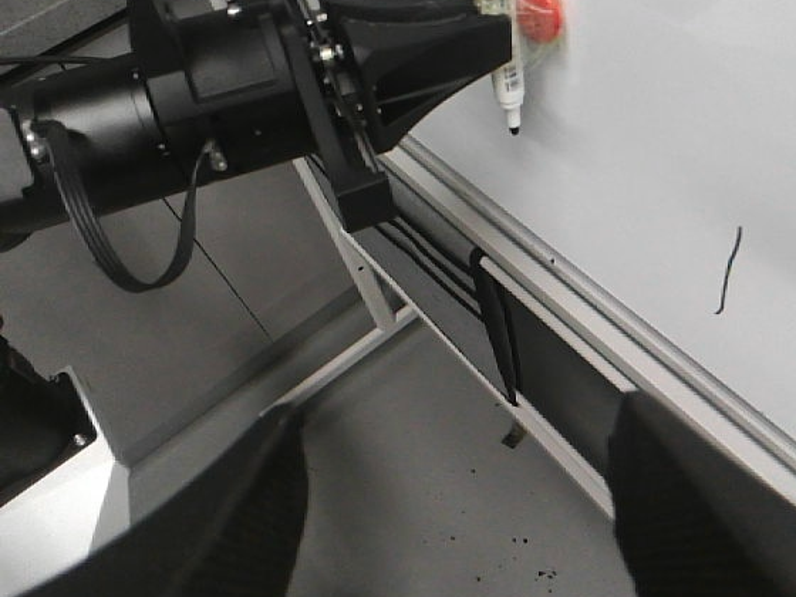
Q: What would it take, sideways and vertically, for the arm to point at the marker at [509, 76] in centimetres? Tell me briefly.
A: Correction is 2.4 cm right and 3.9 cm up.
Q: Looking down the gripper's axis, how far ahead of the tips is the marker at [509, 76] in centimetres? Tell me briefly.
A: It's 21.7 cm.
